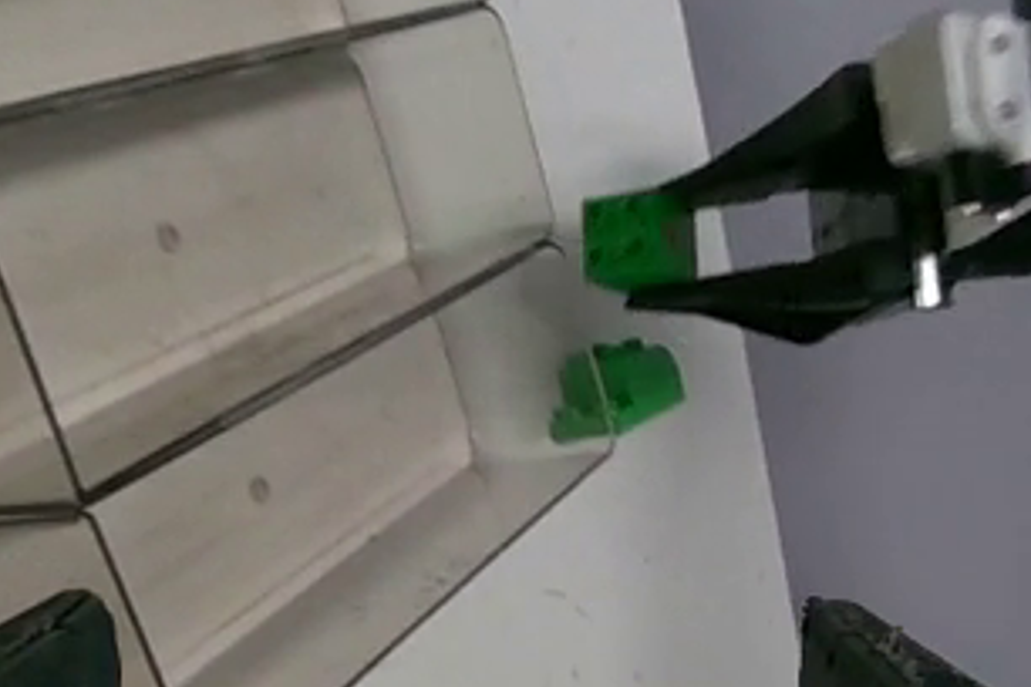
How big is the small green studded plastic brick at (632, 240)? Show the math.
Actual size ≈ 4.2 cm
Edge pixels: (584, 240), (692, 240)
Size in the image = 692 - 584 = 108 px
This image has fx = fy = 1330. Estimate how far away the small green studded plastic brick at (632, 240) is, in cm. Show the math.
Depth = focal length · actual size / size in the image = 1330 · 4.2 / 108 = 51.7 cm
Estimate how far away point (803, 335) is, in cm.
51.6
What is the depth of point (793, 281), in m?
0.471
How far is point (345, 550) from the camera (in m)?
0.437
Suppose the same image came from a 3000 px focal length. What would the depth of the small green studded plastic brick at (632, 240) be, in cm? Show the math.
Depth = focal length · actual size / size in the image = 3000 · 4.2 / 108 = 116.7 cm
